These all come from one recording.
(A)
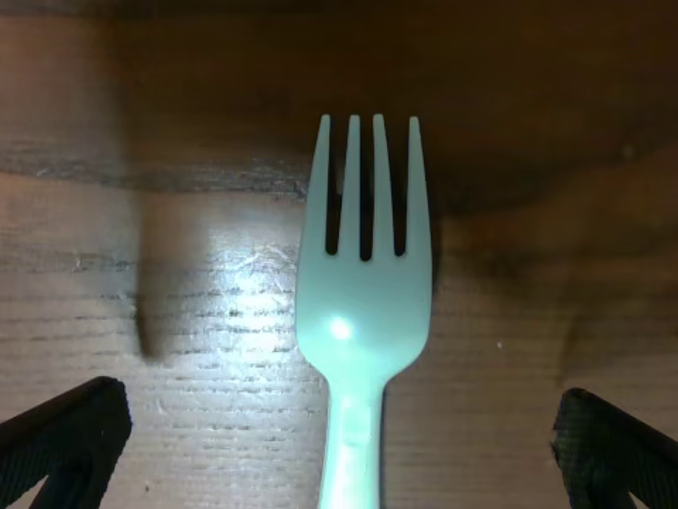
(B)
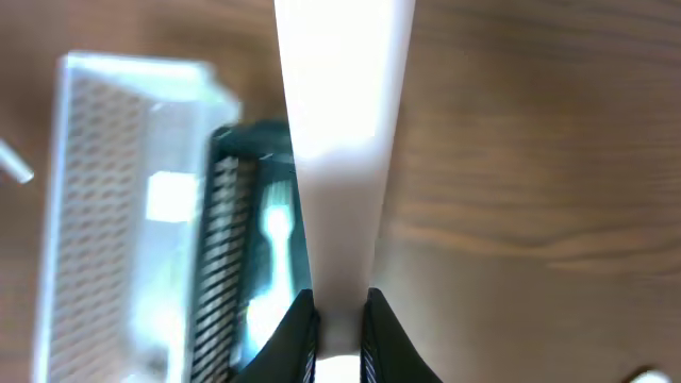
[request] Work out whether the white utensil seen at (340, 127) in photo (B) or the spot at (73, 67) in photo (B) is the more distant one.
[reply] The spot at (73, 67) in photo (B).
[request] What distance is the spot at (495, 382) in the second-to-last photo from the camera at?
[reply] About 109 mm.
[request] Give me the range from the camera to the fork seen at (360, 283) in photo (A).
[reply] About 86 mm.
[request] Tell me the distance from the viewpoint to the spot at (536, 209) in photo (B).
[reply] About 318 mm.
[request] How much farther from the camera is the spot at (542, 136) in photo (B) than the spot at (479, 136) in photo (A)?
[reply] 233 mm.
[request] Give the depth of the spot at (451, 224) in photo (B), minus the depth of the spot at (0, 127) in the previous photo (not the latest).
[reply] 244 mm.
